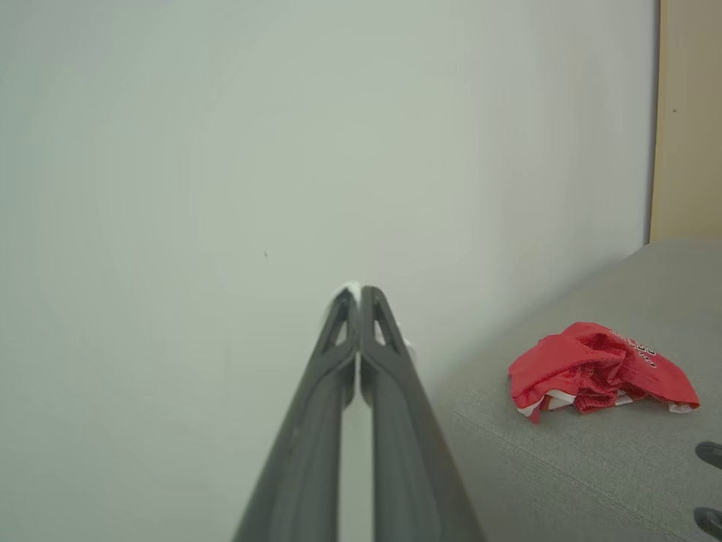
How far is the spot at pixel (x=262, y=106) from where the picture was taken in cm? A rough figure will do.
Answer: 49
Which is farther from the spot the photo was taken from, the spot at pixel (x=453, y=390) or the spot at pixel (x=587, y=172)?
Answer: spot at pixel (x=587, y=172)
How far from the spot at pixel (x=437, y=92) is the spot at pixel (x=262, y=106) in cm? A rough figure will do.
Answer: 34
depth from camera for the spot at pixel (x=687, y=424)
Report lengths in cm. A rough figure will do.
Answer: 43
depth of the spot at pixel (x=283, y=111)
Report lengths in cm. A rough figure will do.
Answer: 51
